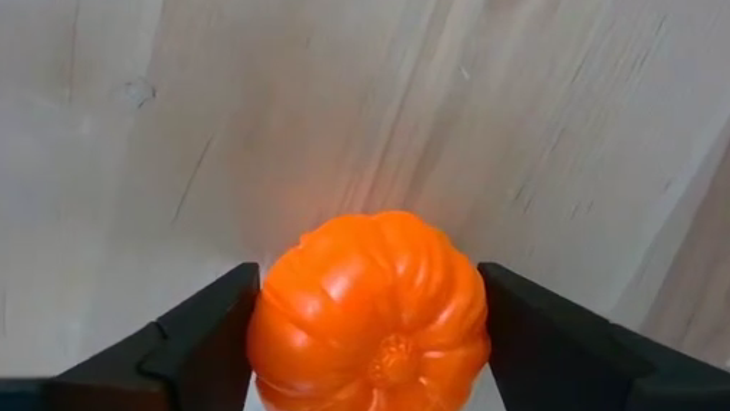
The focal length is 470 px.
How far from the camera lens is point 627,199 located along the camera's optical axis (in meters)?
0.126

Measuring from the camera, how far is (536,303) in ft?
0.284

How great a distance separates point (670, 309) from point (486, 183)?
70 millimetres

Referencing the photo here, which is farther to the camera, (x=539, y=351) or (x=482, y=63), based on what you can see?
(x=482, y=63)

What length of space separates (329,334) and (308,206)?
1.49 inches

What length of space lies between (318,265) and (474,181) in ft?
0.159

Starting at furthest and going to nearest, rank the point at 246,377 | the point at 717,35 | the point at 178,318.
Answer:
the point at 717,35
the point at 246,377
the point at 178,318

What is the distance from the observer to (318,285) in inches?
3.61

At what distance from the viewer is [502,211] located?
12.3 cm

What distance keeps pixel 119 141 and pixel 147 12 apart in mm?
30

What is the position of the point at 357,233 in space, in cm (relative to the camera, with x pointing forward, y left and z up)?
(9.9, 0.2, -0.6)

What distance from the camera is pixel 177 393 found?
0.199 feet

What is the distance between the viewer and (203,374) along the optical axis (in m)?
0.070

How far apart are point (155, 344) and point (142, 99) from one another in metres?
0.062

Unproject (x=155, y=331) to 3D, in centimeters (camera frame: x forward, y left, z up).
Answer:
(6.9, 3.2, -1.9)

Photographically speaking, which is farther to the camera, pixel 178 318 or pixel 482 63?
pixel 482 63

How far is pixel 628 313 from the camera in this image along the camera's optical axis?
13.9 centimetres

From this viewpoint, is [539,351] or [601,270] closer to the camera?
[539,351]

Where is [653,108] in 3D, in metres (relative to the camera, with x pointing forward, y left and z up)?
(0.119, -0.071, 0.024)

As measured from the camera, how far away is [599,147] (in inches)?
4.76

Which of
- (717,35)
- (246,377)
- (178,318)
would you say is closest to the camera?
(178,318)

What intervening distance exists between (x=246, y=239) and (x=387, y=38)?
5.9 centimetres

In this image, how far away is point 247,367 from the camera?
0.311 feet
